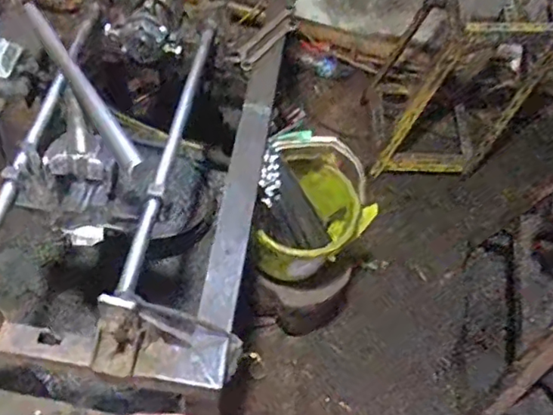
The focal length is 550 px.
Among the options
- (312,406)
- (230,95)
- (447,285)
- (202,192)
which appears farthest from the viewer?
(447,285)

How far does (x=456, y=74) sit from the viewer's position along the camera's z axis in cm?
186.1

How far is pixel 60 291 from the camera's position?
44.09 inches

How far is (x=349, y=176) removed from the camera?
114.6 cm

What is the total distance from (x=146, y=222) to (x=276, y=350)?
33.17 inches

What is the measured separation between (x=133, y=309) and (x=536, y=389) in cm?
102.7

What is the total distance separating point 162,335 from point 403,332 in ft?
3.077

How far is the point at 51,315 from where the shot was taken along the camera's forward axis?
3.685 ft

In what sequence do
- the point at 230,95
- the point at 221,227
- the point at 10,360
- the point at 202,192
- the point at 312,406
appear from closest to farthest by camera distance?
the point at 10,360, the point at 221,227, the point at 230,95, the point at 202,192, the point at 312,406

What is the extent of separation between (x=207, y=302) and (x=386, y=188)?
1163 millimetres

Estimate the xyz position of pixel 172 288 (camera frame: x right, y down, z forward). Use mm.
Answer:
(-237, 186, 1233)

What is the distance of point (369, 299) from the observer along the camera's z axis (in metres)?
1.534

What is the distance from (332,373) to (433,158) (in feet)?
2.383

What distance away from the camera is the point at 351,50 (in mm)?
2035

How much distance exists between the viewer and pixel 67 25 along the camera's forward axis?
3.569 feet

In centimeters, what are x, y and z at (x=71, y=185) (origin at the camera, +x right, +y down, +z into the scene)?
(-28.5, -2.9, 74.9)

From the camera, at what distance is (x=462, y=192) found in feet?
5.836

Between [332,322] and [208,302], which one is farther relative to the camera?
[332,322]

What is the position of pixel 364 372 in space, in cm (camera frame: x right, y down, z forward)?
(22.6, 43.0, 143.6)

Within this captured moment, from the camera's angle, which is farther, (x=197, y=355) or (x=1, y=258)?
(x=1, y=258)

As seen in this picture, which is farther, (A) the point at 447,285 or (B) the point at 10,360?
(A) the point at 447,285

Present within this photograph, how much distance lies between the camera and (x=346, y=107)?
6.551 ft

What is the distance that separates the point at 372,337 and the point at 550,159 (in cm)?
76.1
